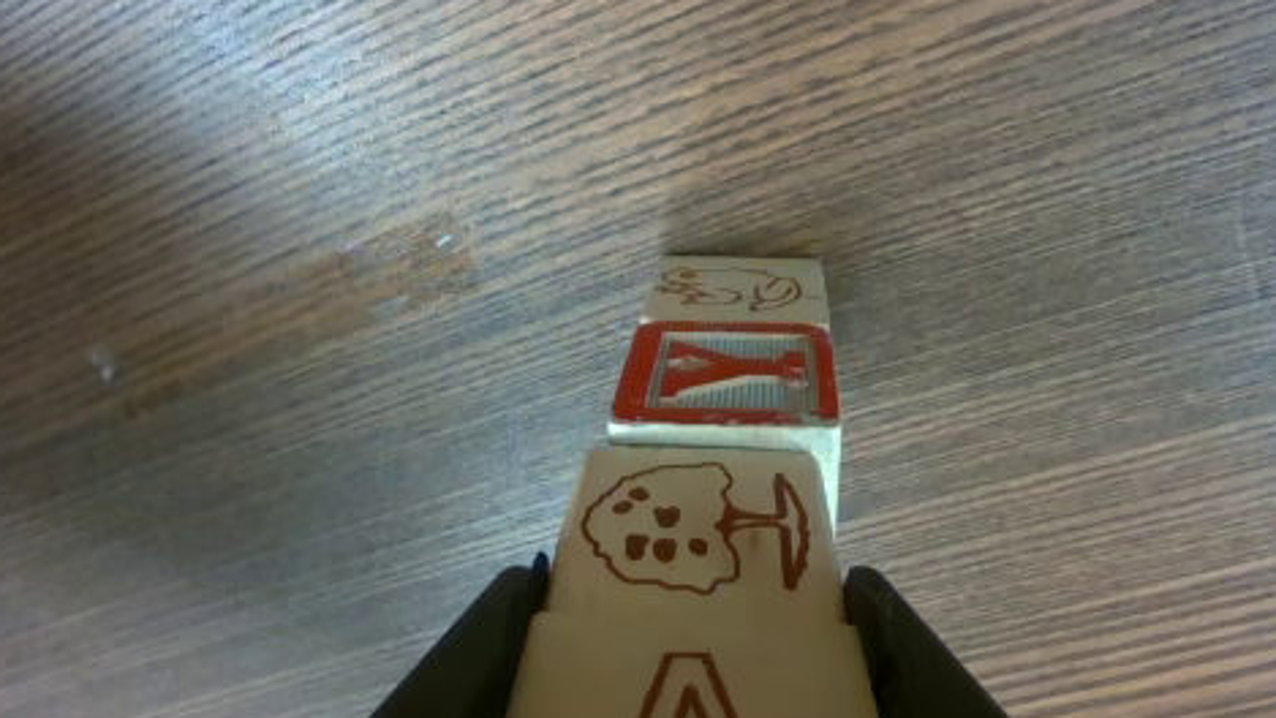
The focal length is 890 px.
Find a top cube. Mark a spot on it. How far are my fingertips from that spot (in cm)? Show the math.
Where the fingertips would meet: pixel (691, 610), depth ≈ 9.5 cm
Top cube: pixel (711, 289), depth ≈ 15.0 cm
Ahead = object depth - fingertip depth = 15.0 - 9.5 = 5.5 cm
Right of the fingertips ≈ 0.3 cm
Down from the fingertips ≈ -3.4 cm
Straight-line distance = √(ahead² + right² + down²) = √(5.5² + 0.3² + (-3.4)²) = 6.5 cm
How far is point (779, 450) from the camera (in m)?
0.110
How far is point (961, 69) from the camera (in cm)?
14.9
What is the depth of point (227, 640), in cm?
21.7
